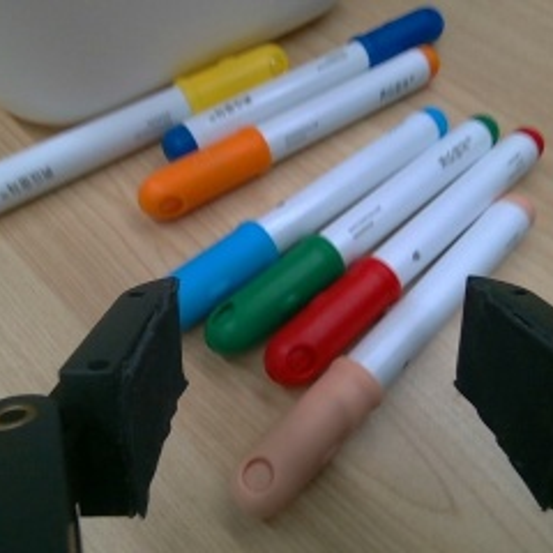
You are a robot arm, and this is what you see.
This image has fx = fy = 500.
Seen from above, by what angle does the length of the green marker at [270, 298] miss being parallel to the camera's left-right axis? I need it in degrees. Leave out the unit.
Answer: 42
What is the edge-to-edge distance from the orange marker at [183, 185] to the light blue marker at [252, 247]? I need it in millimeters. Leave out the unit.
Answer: 14
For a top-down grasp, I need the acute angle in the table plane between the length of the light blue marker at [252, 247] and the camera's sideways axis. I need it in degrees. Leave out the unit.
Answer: 41
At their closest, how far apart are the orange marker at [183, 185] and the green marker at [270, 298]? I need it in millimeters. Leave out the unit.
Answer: 27
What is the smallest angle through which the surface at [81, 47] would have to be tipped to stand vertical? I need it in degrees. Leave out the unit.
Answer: 1
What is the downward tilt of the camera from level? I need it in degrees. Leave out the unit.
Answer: 62
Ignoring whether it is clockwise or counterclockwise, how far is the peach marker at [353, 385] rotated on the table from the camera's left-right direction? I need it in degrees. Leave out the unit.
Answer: 46
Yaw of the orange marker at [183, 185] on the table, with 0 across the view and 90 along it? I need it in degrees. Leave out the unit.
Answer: 36
